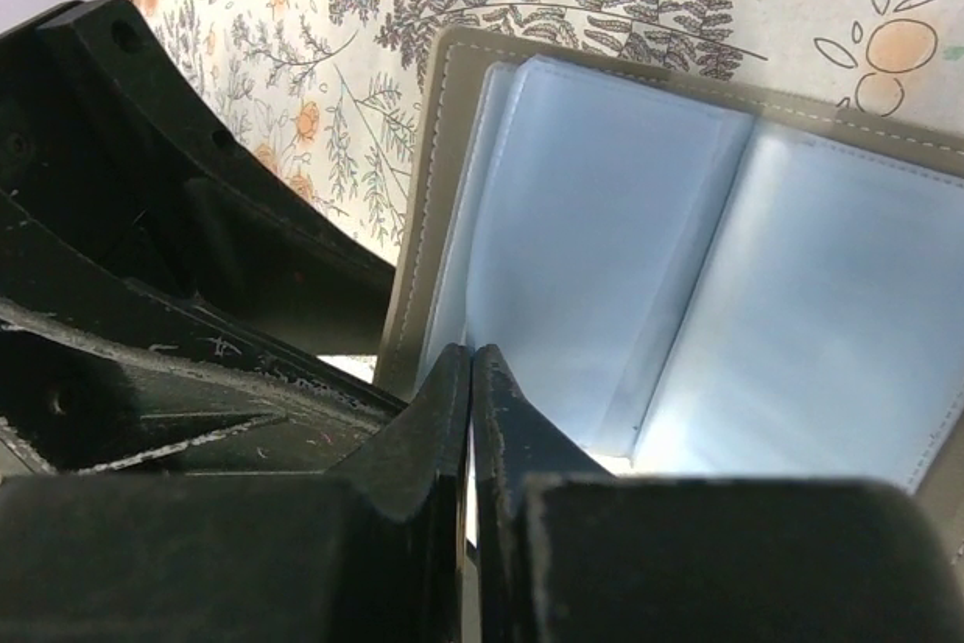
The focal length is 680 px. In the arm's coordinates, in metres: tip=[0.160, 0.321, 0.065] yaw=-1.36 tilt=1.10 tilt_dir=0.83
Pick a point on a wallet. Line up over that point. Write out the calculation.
Wallet: at (788, 288)
Going straight down, the gripper lands at: (631, 333)
Error right in the image ~ 0.053 m
Error up in the image ~ 0.016 m
Image right, in the arm's axes = (cos(yaw), sin(yaw)) = (cos(-1.36), sin(-1.36)) = (0.209, -0.978)
Image up, in the arm's axes = (-sin(yaw), cos(yaw)) = (0.978, 0.209)
Move = error right * image right + error up * image up = 0.053 * (0.209, -0.978) + 0.016 * (0.978, 0.209) = (0.027, -0.048) m
Goal = tip + move = (0.160, 0.321) + (0.027, -0.048) = (0.187, 0.273) m
Length of the move = sqrt(0.027**2 + (-0.048)**2) = 0.055 m
Lined up already (within 0.02 m)? 0.055 >= 0.02, so no
